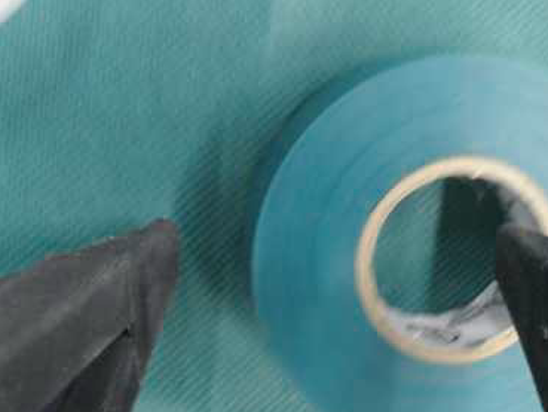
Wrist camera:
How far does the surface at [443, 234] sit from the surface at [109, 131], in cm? 6.4 cm
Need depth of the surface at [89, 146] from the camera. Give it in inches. 6.5 in
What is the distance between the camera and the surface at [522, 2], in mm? 173 mm
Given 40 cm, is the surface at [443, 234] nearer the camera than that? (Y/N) Y
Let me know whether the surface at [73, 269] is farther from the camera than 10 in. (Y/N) N
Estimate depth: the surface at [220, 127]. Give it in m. 0.169 m
